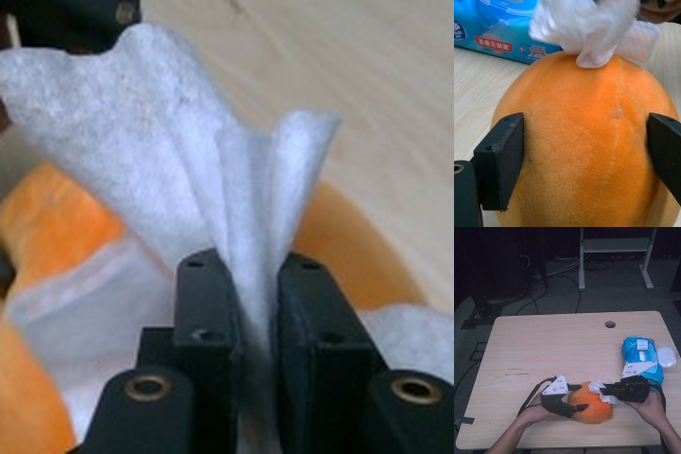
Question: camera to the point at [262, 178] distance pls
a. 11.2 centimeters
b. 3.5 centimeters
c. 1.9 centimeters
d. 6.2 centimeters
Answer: a

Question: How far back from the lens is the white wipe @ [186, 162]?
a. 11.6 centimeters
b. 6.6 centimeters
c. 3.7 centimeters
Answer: a

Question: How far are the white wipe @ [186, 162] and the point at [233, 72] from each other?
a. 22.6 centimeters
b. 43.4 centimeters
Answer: a

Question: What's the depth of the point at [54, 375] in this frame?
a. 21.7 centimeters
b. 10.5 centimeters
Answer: b

